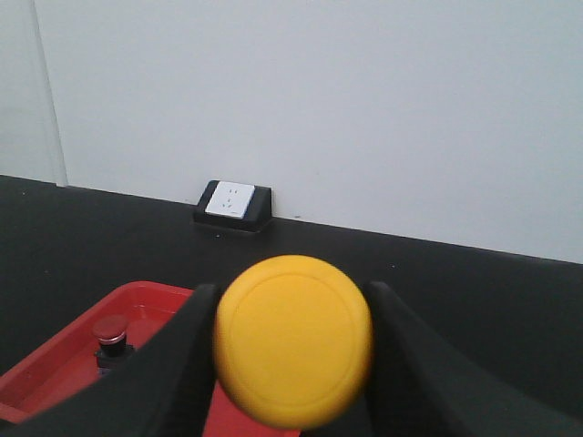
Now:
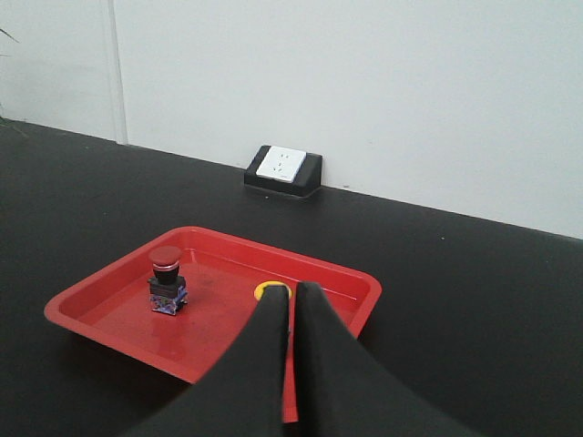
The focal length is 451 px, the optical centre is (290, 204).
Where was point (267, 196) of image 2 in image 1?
[218, 234]
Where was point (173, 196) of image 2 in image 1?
[119, 243]
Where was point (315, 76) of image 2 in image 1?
[257, 111]
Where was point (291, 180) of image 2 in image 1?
[241, 216]
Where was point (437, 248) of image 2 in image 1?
[389, 277]
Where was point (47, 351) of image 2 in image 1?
out of view
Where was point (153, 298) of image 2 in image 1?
[101, 371]
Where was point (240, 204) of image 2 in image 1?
[190, 246]
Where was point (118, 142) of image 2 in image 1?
[58, 184]
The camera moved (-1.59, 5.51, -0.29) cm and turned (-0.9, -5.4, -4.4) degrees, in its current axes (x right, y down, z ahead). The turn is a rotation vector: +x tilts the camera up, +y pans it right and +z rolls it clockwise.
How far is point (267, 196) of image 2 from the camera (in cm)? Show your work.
Match in image 1: (218, 234)
Lens distortion: small
With the camera's turn undone = (218, 234) rotated by (0.9, 5.4, 4.4) degrees = (259, 223)
Disparity in y = 223 - 196 = 27 px
Pixels from centre = 223 - 204 = 19 px
Depth = (focal length * move down - pixels from centre * move ahead) / disparity = (451 * 5.51 - 19 * (-0.29)) / 27 = (2485.01 - (-5.51)) / 27 = 2490.52 / 27 = 92.2 cm
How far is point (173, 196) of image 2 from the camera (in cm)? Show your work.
Match in image 1: (119, 243)
Lens distortion: small
With the camera's turn undone = (119, 243) rotated by (0.9, 5.4, 4.4) degrees = (164, 224)
Disparity in y = 224 - 196 = 28 px
Pixels from centre = 224 - 204 = 20 px
Depth = (focal length * move down - pixels from centre * move ahead) / disparity = (451 * 5.51 - 20 * (-0.29)) / 28 = (2485.01 - (-5.8)) / 28 = 2490.81 / 28 = 89.0 cm
